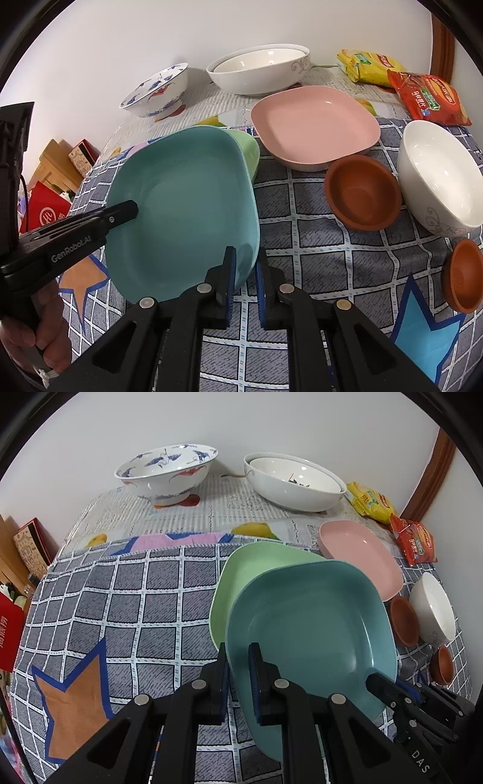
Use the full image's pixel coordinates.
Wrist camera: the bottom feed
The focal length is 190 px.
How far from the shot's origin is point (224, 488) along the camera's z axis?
311mm

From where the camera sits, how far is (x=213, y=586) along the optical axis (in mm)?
192

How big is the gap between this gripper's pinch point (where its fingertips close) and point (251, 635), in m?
0.01

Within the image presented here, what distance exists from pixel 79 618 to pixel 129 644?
0.07m

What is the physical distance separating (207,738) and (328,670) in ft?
0.37

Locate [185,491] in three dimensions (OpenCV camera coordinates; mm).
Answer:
(-83, -174, 244)

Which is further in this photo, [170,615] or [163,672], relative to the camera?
[170,615]

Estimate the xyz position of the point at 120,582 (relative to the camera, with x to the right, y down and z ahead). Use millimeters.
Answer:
(-135, -22, 182)

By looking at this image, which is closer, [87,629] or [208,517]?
[87,629]

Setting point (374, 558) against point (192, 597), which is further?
point (374, 558)

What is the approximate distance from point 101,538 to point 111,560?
3.13 inches

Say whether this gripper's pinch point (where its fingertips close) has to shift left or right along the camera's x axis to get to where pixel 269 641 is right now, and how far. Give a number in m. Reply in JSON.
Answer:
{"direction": "right", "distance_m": 0.024}

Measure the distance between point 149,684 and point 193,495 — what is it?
31.3 cm

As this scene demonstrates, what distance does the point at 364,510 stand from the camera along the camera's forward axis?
0.31 meters

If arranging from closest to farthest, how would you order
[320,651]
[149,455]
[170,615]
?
1. [320,651]
2. [170,615]
3. [149,455]

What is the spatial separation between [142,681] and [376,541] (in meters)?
0.38

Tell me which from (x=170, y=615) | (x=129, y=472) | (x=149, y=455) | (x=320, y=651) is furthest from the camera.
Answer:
(x=149, y=455)

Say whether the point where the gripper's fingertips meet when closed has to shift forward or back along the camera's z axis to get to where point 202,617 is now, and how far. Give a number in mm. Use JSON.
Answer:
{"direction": "forward", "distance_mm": 45}

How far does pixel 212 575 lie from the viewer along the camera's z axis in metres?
0.20

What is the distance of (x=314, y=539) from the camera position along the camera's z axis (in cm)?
25.0

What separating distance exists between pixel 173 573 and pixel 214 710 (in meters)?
0.16

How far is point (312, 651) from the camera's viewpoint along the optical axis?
5.44 inches

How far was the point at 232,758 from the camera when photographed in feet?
0.35

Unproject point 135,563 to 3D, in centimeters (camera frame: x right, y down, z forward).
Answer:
(-12.3, -4.5, 19.2)

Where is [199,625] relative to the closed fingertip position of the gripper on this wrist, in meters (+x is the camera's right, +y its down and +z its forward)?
(-0.037, -0.012, 0.041)

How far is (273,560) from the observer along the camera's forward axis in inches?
7.89

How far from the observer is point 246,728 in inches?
4.87
